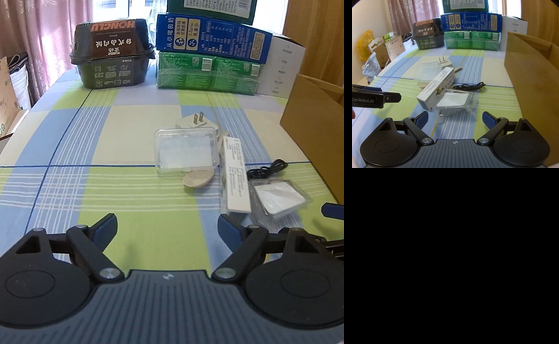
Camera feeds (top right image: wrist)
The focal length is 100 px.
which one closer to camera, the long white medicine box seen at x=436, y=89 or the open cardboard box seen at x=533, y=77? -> open cardboard box
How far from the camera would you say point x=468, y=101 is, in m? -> 0.170
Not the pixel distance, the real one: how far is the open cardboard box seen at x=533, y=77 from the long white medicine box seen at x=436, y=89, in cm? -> 19.6
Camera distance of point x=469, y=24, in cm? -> 35.6
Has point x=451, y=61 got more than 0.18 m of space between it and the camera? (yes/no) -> yes
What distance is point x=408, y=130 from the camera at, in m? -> 0.067
